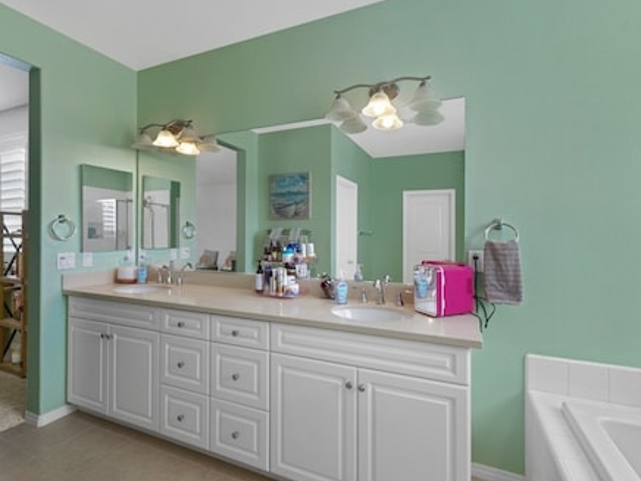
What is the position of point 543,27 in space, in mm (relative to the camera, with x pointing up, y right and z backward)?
(1003, 1049, -1638)

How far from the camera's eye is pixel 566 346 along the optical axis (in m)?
1.59

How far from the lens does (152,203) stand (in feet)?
9.20

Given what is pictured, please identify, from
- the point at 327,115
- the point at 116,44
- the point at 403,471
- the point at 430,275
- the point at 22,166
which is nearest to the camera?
the point at 403,471

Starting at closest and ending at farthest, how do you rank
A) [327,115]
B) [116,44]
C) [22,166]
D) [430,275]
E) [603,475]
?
[603,475] → [430,275] → [327,115] → [116,44] → [22,166]

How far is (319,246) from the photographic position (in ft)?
7.03

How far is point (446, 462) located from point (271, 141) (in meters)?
1.97

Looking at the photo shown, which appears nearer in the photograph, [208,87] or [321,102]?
[321,102]

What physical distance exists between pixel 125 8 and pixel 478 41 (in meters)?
2.01

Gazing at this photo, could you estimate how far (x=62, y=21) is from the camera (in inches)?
85.3

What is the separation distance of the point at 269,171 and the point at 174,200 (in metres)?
0.98

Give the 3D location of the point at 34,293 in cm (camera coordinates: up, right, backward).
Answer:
(-35, -186, -219)

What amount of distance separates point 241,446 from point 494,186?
1.80 meters

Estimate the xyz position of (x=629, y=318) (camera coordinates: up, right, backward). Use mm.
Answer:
(-344, 1352, -1504)

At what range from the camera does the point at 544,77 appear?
1.63 metres

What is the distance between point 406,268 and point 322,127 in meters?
1.00

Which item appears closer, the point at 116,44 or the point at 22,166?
the point at 116,44

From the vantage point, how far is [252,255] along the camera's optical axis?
2.37 meters

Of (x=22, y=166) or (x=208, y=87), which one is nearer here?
(x=208, y=87)

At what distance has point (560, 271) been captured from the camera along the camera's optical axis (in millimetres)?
1603

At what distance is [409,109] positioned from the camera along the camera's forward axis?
1788 millimetres

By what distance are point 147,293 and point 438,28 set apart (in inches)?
92.0

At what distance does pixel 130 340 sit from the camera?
2.00 m
